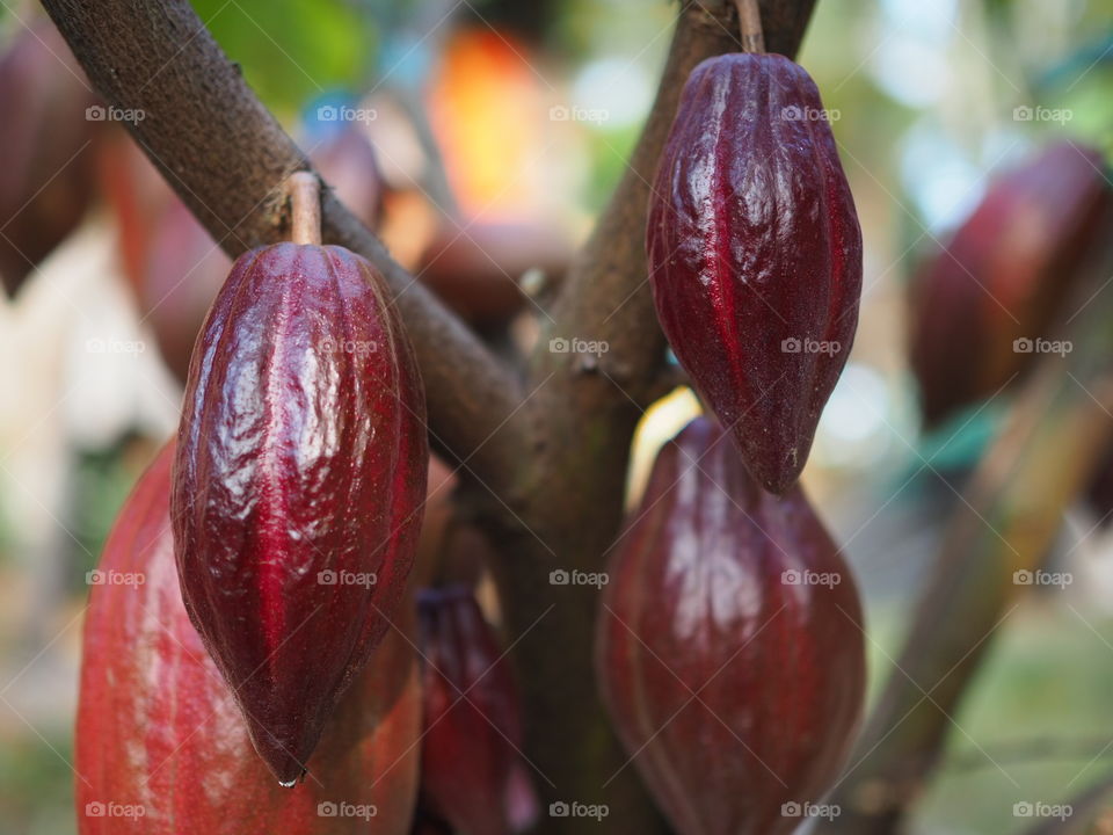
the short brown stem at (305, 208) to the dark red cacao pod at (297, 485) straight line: 113 mm.
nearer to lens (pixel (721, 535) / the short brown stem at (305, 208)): The short brown stem at (305, 208).
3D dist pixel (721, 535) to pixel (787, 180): 192 mm.
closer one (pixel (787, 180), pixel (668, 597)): Pixel (787, 180).
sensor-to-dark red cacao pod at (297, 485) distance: 537 mm.
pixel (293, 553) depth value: 535 mm.
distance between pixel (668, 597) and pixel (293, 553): 205 mm.
